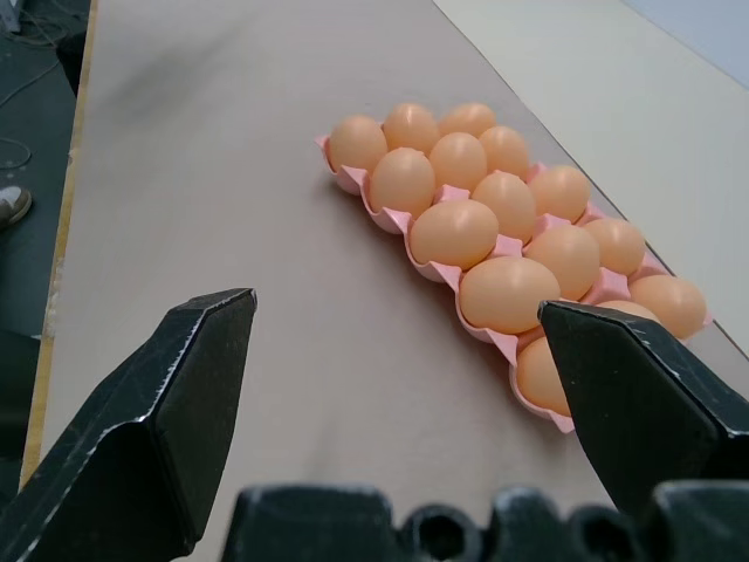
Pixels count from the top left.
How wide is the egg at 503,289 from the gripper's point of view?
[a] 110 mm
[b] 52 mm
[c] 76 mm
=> [b] 52 mm
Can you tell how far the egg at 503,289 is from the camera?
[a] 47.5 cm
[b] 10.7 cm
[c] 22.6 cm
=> [c] 22.6 cm
